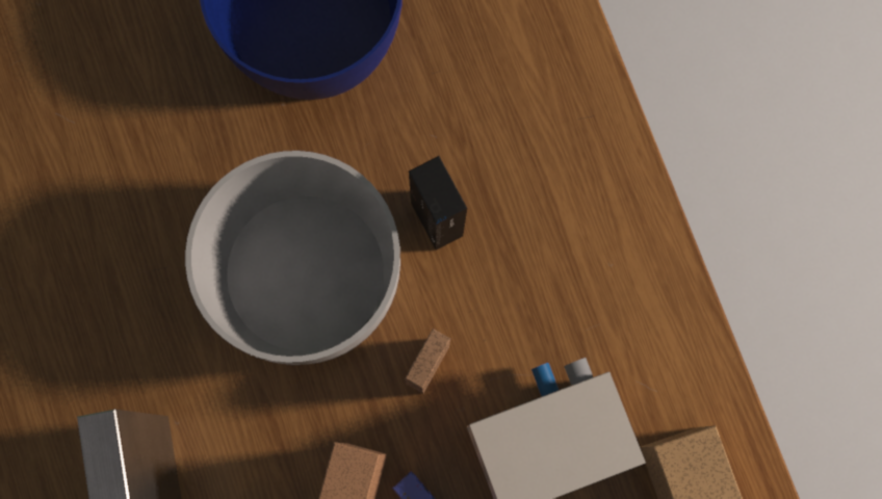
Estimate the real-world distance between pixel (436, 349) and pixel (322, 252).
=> Approx. 130 mm
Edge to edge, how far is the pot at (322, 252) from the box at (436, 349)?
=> Approx. 32 mm
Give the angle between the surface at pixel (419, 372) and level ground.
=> Approx. 0°
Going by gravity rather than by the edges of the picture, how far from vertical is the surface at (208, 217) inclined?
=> Approx. 1°
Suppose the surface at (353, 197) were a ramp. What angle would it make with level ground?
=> Approx. 80°
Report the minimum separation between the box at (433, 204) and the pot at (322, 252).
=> Approx. 21 mm
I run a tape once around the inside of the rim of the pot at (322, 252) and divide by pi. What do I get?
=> Approx. 130 mm
